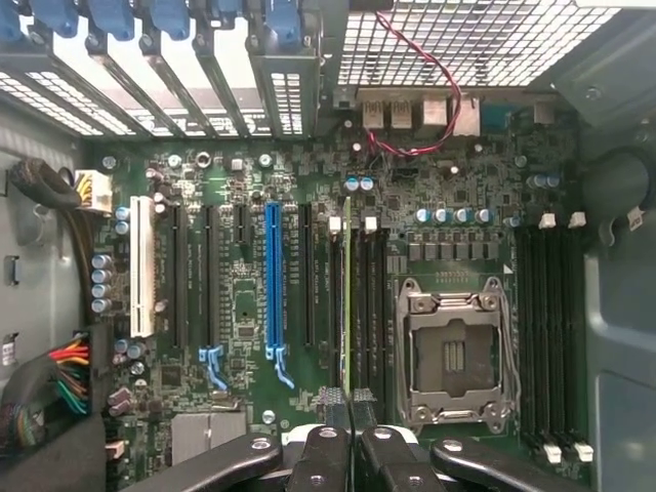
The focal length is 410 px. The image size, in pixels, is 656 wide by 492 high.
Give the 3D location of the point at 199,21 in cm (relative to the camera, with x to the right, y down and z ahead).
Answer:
(-4.9, -8.7, 15.2)

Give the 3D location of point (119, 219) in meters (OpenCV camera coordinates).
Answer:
(-0.132, -0.020, 0.254)

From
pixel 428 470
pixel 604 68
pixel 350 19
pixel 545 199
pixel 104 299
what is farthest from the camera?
pixel 545 199

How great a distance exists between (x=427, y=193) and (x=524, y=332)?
11.1cm

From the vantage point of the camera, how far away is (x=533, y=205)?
27.0cm

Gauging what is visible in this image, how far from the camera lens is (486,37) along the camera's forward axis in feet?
0.594

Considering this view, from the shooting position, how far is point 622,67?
18.3cm

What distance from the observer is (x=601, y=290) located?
0.261 metres

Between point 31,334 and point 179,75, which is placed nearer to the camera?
point 179,75

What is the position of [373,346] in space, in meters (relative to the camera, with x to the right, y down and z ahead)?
(0.030, 0.062, 0.260)

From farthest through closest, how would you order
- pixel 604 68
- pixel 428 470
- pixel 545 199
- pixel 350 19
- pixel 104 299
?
pixel 545 199
pixel 104 299
pixel 604 68
pixel 350 19
pixel 428 470

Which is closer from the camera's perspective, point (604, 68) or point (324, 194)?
point (604, 68)

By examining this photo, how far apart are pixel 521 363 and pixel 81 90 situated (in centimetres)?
29.4

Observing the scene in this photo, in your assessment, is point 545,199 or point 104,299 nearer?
point 104,299

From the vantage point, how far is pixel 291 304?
0.261 m

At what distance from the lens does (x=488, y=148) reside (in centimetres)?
27.0

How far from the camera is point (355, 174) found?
26.6 cm

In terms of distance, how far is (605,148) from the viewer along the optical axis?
0.247 meters

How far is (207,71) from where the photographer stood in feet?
0.560

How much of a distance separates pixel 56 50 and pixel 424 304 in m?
0.228

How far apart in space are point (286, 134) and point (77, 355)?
177mm

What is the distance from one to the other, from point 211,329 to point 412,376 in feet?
0.430
